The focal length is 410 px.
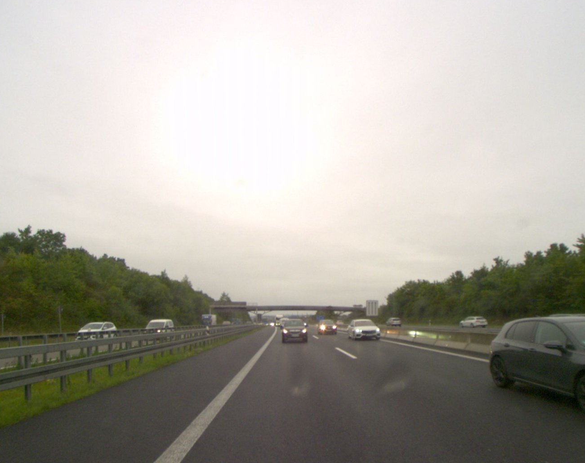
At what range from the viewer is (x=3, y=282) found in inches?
2067

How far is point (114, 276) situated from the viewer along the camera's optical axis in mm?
78632

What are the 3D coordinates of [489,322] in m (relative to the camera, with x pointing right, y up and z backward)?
(23.91, -11.19, -48.81)

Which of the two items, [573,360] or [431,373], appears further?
[431,373]

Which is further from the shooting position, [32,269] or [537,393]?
[32,269]

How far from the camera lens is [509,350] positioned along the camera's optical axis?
7.88m

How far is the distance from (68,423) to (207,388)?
143 inches

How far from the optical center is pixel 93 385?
10.3 m

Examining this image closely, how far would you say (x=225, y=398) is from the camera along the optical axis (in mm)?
8263

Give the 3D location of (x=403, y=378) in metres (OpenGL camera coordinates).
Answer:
(2.91, -3.86, -10.23)

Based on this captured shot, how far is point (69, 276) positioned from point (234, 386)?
6269 cm

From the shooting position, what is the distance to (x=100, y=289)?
68.1m

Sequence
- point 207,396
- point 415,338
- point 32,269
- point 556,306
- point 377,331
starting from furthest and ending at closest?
point 32,269 > point 556,306 > point 377,331 > point 415,338 > point 207,396

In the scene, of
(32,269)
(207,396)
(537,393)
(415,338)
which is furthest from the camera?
(32,269)

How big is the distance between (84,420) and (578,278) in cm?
5404

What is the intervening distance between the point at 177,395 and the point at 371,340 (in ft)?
69.6

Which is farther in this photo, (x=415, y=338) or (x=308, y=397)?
(x=415, y=338)

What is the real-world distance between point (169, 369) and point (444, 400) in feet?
31.9

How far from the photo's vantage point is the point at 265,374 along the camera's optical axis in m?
11.9

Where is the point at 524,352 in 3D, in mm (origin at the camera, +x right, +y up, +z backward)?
(4215, -2207, -7169)

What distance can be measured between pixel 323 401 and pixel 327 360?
7.78 meters

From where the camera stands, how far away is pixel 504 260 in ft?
231

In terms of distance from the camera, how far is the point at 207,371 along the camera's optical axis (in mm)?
12935
